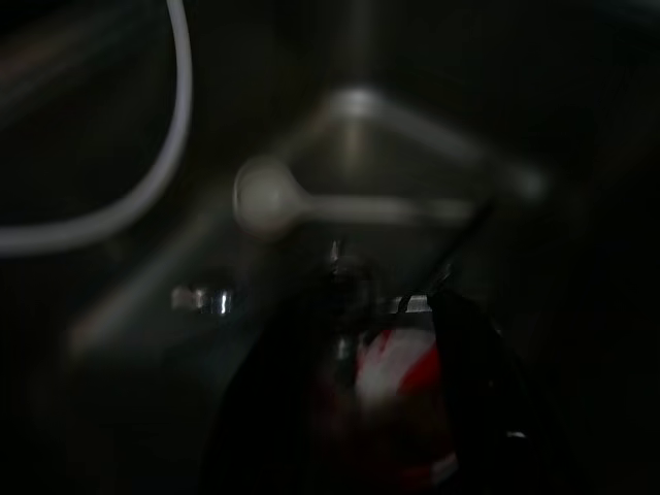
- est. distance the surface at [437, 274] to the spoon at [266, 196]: 18.1 centimetres
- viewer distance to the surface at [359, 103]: 47.0 centimetres
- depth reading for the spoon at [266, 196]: 40.2 centimetres
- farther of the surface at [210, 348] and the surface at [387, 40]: the surface at [387, 40]
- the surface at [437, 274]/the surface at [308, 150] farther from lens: the surface at [308, 150]
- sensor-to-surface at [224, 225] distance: 40.8 centimetres
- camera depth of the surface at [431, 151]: 45.5 centimetres
